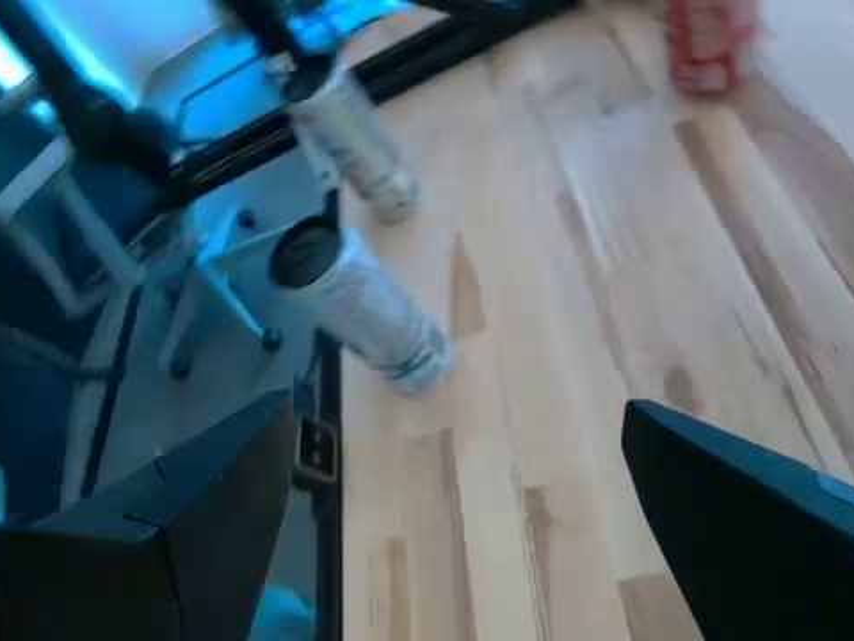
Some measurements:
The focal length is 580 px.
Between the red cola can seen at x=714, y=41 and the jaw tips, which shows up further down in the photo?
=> In the photo, the jaw tips appear further down.
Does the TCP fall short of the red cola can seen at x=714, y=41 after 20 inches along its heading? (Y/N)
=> N
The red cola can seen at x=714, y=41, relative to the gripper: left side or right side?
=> For alignment with the red cola can seen at x=714, y=41, the direction of travel is right.
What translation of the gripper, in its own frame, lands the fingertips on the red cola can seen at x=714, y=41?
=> Measured from the fingertips in the gripper frame, the red cola can seen at x=714, y=41 lies 8.3 inches to the right, 4.0 inches up and 15.0 inches forward.
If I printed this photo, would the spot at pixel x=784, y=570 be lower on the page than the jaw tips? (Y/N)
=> Y.
